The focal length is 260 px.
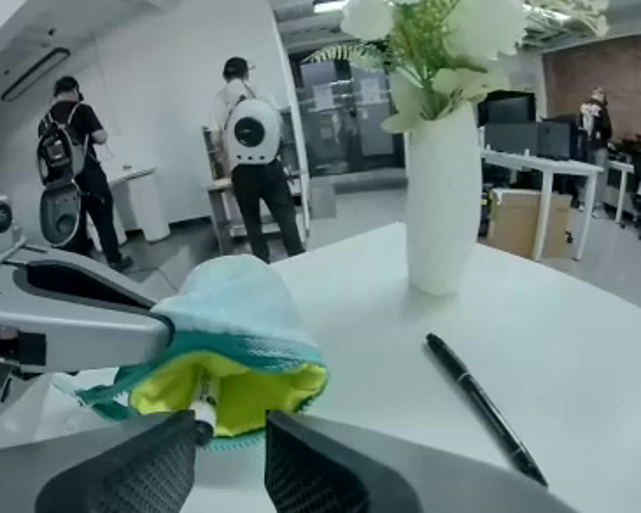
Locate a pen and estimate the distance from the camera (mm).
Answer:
[198,400], 124 mm

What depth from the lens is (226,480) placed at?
0.384 ft

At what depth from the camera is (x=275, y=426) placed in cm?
8.9

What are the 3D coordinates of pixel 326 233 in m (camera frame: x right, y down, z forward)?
(0.070, -0.245, 2.943)

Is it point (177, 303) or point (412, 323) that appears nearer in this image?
point (177, 303)

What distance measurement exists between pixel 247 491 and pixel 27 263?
0.18 m

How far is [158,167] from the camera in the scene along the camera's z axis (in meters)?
2.47

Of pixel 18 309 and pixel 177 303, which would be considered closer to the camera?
pixel 18 309

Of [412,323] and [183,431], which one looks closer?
[183,431]

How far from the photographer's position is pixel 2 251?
0.08 m

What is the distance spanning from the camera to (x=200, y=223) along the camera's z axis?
2774mm

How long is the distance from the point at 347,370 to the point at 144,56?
3366mm

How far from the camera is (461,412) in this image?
165 mm

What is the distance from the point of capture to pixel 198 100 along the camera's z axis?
2310mm

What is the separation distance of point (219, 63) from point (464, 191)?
290.1 centimetres

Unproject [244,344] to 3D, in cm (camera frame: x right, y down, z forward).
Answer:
(-3.6, 4.4, 12.3)

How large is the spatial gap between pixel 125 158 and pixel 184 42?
1.42m

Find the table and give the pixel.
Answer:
(613, 379)

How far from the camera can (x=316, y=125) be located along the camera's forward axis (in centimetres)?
445.0
